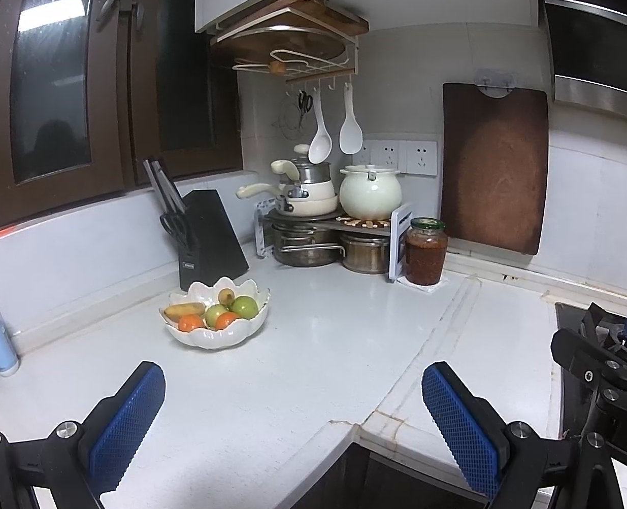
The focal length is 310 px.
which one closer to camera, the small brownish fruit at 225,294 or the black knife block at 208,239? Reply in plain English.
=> Between the small brownish fruit at 225,294 and the black knife block at 208,239, the one more in the foreground is the small brownish fruit.
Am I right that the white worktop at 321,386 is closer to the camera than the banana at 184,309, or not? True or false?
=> true
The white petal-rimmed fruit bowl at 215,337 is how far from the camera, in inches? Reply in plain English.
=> From where the picture was taken, the white petal-rimmed fruit bowl at 215,337 is about 17.9in away.
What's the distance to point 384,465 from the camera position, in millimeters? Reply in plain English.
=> In this image, the depth of point 384,465 is roughly 323mm.
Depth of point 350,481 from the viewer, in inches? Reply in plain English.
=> From the lens, point 350,481 is about 13.8in away.
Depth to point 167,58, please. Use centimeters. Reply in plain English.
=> Point 167,58 appears at a camera distance of 65.4cm.
